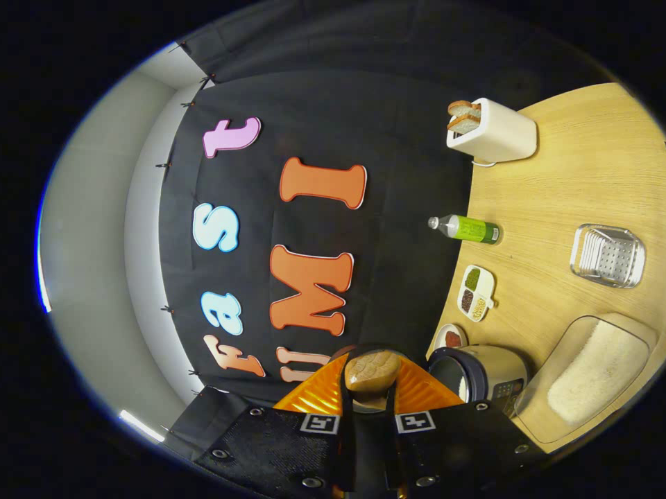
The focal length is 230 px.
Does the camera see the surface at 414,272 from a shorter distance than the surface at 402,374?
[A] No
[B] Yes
[A] No
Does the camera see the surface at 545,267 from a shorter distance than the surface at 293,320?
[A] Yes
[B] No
[A] Yes
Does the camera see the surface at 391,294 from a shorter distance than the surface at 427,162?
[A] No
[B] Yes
[A] No
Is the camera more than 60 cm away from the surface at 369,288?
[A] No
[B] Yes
[B] Yes
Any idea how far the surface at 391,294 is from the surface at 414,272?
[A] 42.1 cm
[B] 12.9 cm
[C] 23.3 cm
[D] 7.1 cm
[B] 12.9 cm
